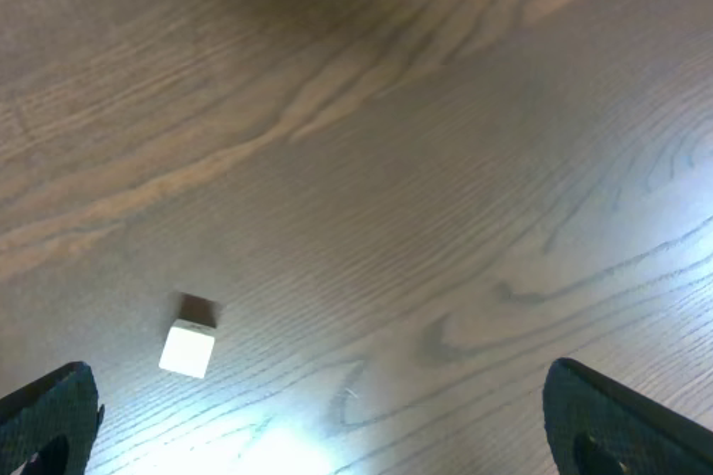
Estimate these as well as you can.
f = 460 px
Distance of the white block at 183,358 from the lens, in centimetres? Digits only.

31.3

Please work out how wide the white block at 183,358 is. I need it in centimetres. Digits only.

3.1

